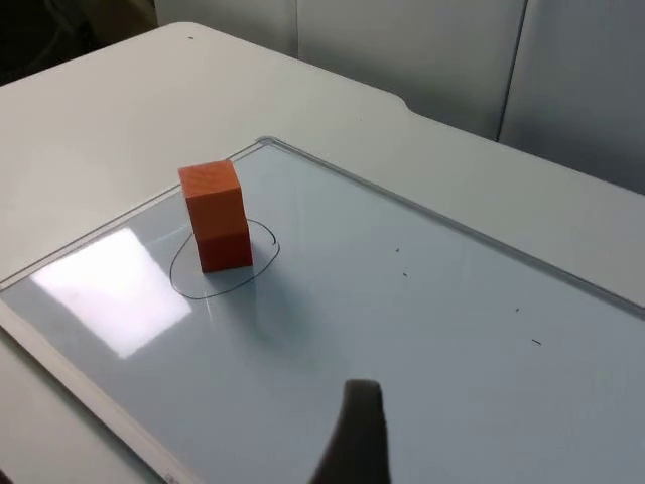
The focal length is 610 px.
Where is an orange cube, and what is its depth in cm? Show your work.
Pixel: (212, 187)
Opposite edges: (206, 164), (229, 268)
Apparent span = sqrt((229 - 206)^2 + (268 - 164)^2) = 107 px
Physical span ≈ 10.4 cm
Distance from the camera = focal length * physical span / apparent span = 610 * 10.4 / 107 = 59.3 cm
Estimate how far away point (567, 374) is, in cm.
51.9
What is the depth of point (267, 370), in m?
0.518
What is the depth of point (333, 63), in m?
1.045
